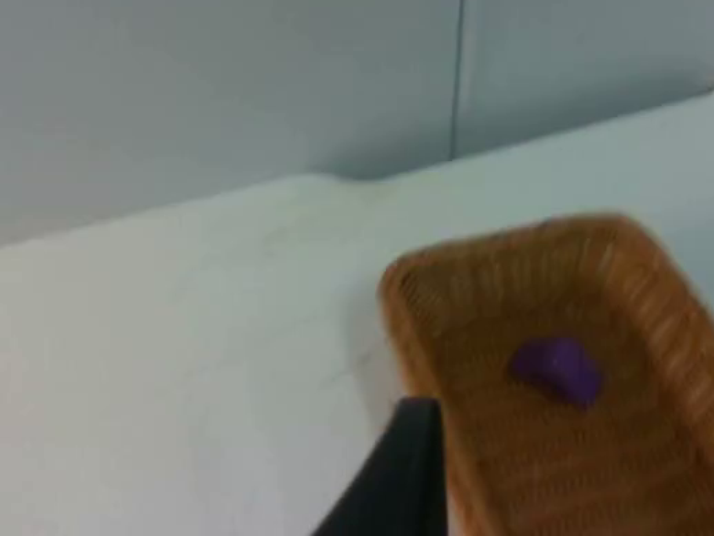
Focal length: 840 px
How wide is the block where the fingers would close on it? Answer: Roughly 3.8 centimeters
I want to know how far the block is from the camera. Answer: Roughly 54.9 centimeters
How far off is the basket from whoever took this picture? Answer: Roughly 57.1 centimeters
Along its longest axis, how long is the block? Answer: Roughly 5.7 centimeters
